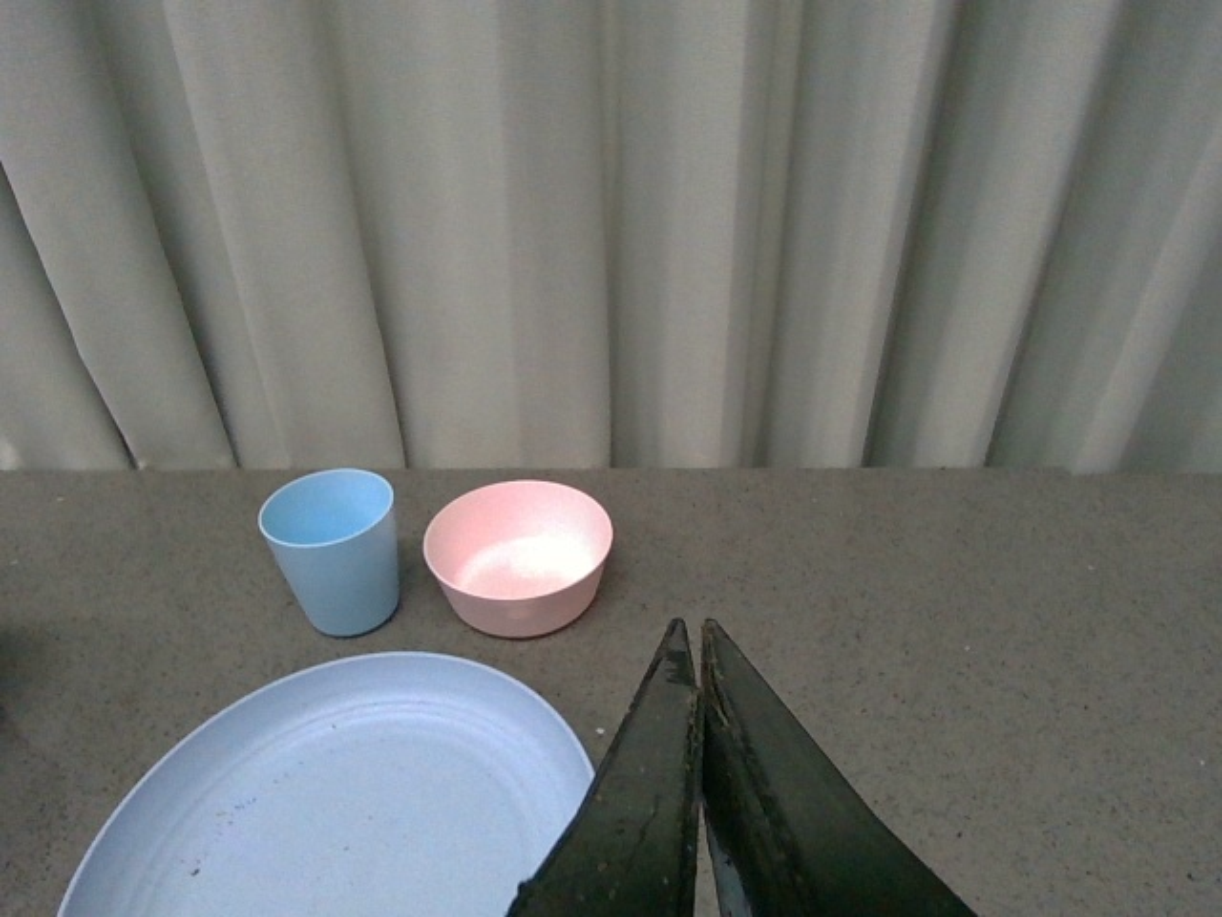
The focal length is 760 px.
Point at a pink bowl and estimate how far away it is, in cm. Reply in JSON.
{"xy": [516, 553], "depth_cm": 53.4}
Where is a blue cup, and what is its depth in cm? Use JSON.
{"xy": [329, 524], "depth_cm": 48.3}
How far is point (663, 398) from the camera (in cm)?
62.0
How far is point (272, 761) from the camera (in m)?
0.39
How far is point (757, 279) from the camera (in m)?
0.58
